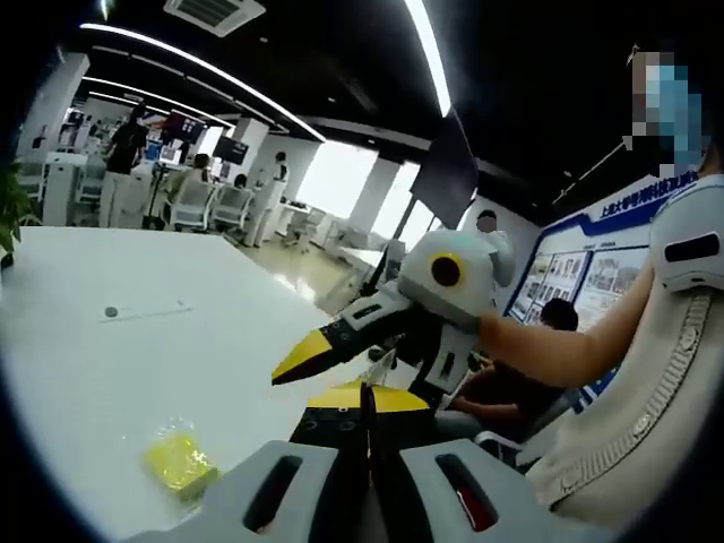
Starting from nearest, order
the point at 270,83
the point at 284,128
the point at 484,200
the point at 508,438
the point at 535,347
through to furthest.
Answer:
the point at 535,347 → the point at 508,438 → the point at 270,83 → the point at 484,200 → the point at 284,128

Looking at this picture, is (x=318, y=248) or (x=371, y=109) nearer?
(x=371, y=109)

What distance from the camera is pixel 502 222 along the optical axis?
4228 mm

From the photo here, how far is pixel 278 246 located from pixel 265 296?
3996mm

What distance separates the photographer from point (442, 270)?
0.541 ft

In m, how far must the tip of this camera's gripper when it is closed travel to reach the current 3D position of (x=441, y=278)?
0.09

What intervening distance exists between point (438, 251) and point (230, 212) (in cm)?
341.4

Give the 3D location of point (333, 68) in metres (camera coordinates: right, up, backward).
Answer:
(-0.461, 2.779, -2.376)

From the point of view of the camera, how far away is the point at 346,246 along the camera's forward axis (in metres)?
5.11

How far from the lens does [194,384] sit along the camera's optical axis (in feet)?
1.05

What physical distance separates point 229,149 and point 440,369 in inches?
157.72

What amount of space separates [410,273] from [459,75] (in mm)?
2662

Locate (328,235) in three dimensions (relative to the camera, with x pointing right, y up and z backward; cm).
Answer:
(-86.5, 80.9, -534.0)

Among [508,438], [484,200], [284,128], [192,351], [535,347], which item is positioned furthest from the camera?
[284,128]

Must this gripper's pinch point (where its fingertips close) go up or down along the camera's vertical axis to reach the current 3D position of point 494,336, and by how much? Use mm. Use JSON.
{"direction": "down", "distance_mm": 22}

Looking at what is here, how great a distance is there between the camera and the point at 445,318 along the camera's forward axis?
7.14 inches

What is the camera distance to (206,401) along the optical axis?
306mm

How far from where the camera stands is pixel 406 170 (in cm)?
497.4

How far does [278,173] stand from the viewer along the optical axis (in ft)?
11.11

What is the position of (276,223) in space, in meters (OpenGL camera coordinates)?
(-1.803, 0.963, -4.487)

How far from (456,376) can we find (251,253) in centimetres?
374.6

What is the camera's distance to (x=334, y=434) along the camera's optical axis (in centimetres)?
6.2

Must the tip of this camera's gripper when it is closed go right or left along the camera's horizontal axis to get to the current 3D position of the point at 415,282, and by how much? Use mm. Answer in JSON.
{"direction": "right", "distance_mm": 40}

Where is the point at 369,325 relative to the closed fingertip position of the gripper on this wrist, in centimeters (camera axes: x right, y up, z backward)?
(0.4, 1.0, -5.5)

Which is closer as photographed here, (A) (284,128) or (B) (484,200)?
(B) (484,200)

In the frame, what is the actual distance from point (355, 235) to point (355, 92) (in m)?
2.89

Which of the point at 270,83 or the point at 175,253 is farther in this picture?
the point at 270,83
